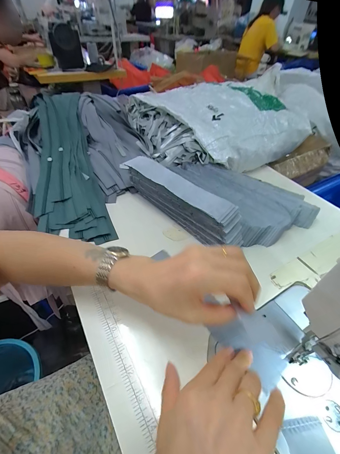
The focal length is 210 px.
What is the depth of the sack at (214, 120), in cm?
61.5
